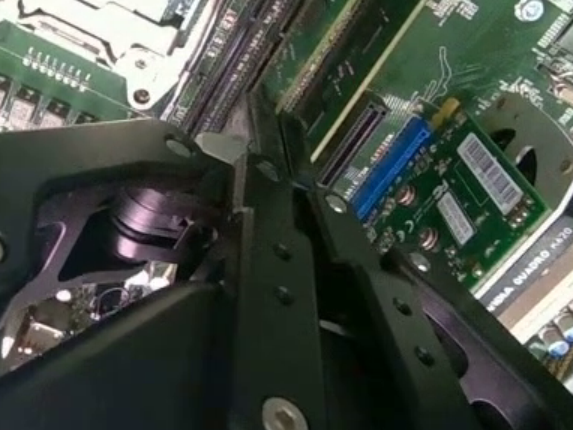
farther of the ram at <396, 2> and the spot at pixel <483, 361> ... the ram at <396, 2>
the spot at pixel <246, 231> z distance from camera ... 4.0 inches
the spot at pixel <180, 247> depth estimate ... 4.6 inches
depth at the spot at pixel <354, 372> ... 3.6 inches
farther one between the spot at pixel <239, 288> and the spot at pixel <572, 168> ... the spot at pixel <572, 168>
